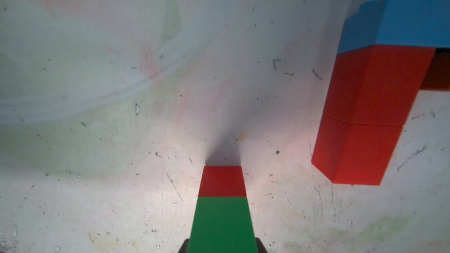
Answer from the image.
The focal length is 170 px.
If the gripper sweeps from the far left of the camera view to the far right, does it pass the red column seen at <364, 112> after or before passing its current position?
After
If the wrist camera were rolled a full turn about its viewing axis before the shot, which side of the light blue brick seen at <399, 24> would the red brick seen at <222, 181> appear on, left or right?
Left
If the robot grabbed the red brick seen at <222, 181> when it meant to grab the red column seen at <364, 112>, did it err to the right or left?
Left
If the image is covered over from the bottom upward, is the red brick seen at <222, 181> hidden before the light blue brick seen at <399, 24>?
Yes
